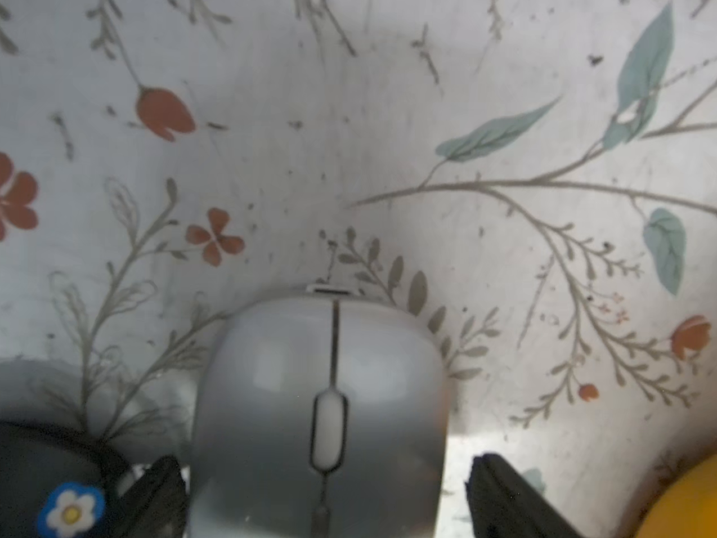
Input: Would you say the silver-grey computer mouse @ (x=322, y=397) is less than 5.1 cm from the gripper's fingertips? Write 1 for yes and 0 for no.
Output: 1
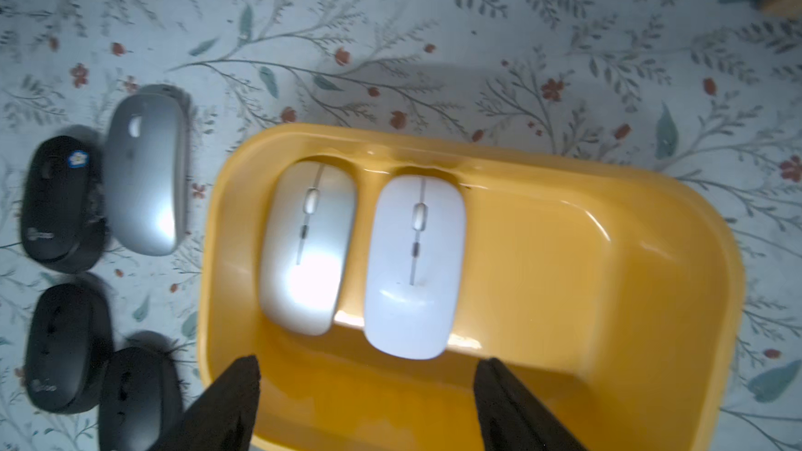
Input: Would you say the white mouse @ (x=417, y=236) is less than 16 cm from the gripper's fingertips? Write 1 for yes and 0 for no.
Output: 1
